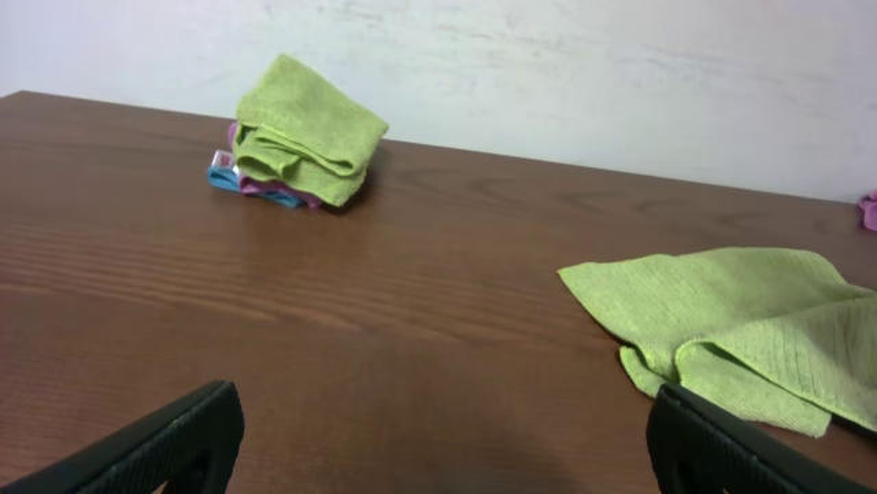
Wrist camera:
[INFO] jaw tip to the green cloth near column 309, row 135 distance: 36 cm.
